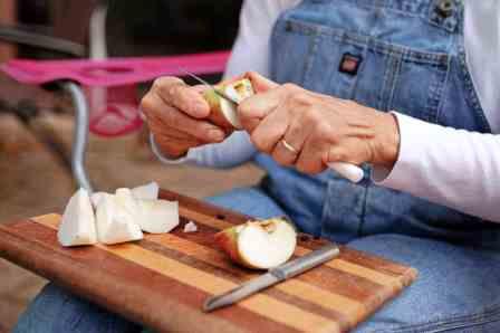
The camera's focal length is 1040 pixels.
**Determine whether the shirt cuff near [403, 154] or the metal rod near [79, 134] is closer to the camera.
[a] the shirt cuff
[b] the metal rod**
[a]

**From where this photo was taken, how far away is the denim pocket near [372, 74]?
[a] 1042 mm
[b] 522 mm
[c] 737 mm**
[a]

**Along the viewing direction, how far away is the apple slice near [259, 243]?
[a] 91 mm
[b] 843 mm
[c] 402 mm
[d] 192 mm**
[b]

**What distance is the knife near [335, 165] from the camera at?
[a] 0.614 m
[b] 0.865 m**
[b]

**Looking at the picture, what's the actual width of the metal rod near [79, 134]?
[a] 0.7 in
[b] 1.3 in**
[a]

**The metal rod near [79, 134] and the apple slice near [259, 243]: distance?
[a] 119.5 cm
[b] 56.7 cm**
[b]

